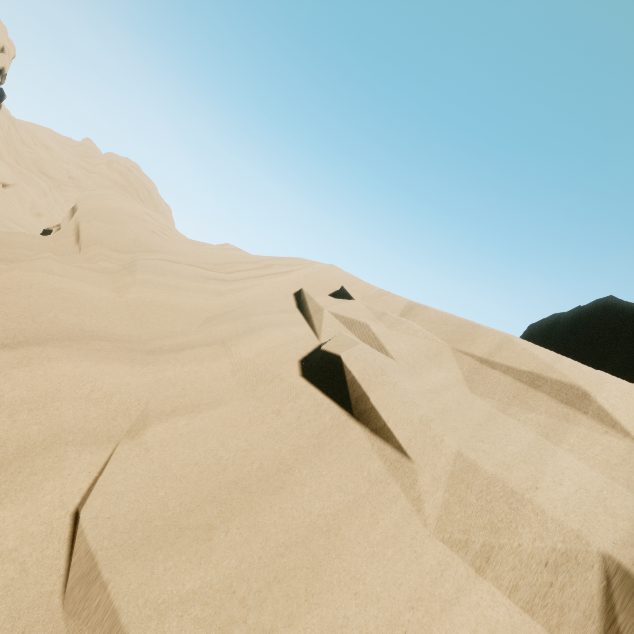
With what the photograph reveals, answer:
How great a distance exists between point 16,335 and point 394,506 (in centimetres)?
330

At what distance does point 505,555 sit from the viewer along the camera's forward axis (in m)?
1.63

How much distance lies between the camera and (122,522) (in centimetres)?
176

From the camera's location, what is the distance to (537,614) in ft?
4.92

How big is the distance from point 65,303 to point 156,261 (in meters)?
2.18

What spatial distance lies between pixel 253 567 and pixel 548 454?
6.05 ft

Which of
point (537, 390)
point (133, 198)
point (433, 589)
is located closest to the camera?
point (433, 589)

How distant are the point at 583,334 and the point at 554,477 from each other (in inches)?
591

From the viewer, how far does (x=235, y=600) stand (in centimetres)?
152

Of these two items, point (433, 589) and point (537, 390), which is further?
point (537, 390)

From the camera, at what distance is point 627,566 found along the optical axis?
1427mm

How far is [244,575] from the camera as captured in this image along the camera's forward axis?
1.62 meters

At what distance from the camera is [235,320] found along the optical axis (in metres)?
3.88

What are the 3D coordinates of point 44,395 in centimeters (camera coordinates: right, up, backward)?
(-205, -59, -238)

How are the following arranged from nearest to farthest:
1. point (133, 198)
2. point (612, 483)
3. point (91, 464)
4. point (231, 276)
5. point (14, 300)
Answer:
point (612, 483) → point (91, 464) → point (14, 300) → point (231, 276) → point (133, 198)

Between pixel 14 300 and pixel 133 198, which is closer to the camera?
pixel 14 300

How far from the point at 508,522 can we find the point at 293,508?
1205 mm

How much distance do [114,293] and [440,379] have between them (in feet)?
13.1

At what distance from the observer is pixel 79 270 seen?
4340 millimetres

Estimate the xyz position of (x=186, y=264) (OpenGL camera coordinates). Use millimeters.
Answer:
(-2342, 953, -5699)

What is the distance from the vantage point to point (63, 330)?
9.64 ft

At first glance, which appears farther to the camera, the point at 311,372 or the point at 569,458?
the point at 311,372

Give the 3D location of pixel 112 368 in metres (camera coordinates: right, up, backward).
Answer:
(-1.80, -0.45, -2.79)
